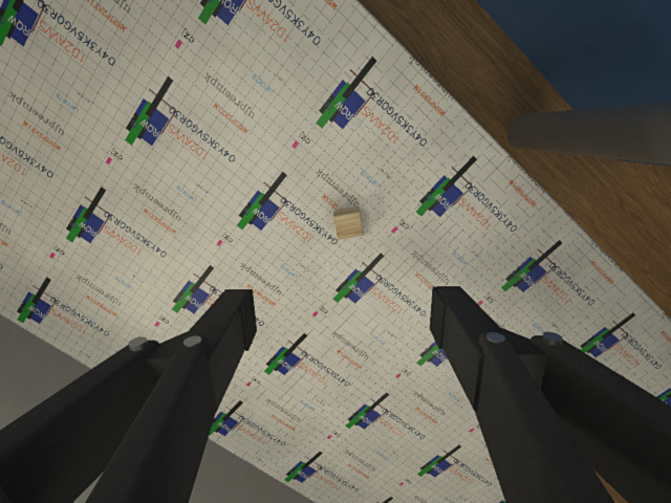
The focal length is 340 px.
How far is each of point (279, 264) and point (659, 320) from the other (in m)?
0.50

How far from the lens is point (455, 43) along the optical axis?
2.850 feet

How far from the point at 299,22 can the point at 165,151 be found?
0.20 m

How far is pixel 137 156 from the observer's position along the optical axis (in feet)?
1.28

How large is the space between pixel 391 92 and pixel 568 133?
0.52 m

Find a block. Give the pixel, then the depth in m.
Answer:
(348,222), 0.383 m

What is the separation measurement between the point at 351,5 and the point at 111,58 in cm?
25.4

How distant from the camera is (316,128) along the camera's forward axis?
1.236 feet

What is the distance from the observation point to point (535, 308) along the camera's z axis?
0.45 m

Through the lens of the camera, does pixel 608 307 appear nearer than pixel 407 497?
Yes

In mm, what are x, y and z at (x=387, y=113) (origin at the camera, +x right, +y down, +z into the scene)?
(56, -149, 371)

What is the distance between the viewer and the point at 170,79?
363mm

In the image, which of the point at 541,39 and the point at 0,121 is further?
the point at 541,39

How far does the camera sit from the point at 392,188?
0.40 meters

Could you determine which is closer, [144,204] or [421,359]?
[144,204]

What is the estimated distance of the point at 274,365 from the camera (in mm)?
484

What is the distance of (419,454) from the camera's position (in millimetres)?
536

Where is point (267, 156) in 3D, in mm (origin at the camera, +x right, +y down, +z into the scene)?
(-77, -108, 388)
